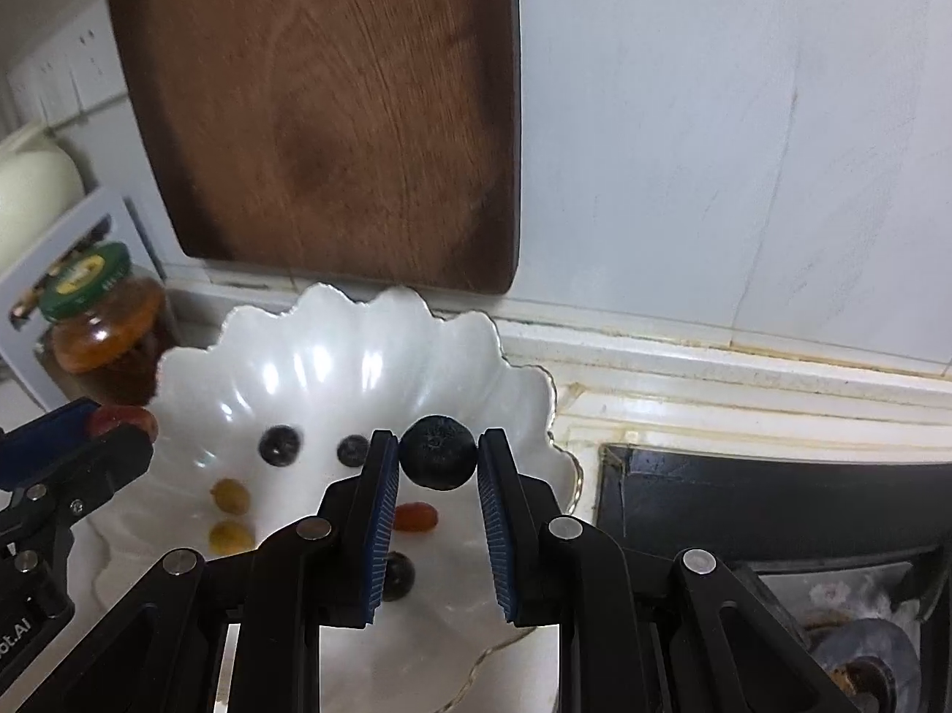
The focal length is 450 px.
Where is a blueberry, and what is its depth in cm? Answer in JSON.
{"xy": [439, 451], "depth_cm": 11.8}
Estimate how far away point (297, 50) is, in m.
0.193
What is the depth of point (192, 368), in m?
0.287
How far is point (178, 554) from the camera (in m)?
0.066
